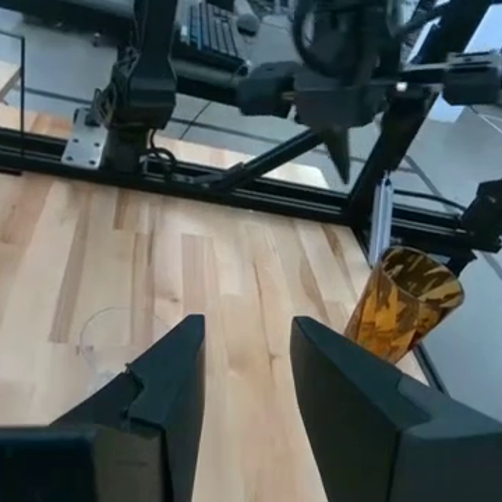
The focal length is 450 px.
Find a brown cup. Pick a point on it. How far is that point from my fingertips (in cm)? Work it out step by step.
Where the fingertips would meet: at (250, 334), depth: about 11.0 cm
Brown cup: at (395, 299), depth: about 44.4 cm
Ahead = object depth - fingertip depth = 44.4 - 11.0 = 33.4 cm
Right of the fingertips: about 17.4 cm
Down from the fingertips: about 2.4 cm
Total distance = sqrt(ahead^2 + right^2 + down^2) = sqrt(33.4^2 + 17.4^2 + 2.4^2) = 37.7 cm
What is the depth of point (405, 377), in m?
0.073
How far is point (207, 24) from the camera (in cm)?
100.6
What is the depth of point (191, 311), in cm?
48.9
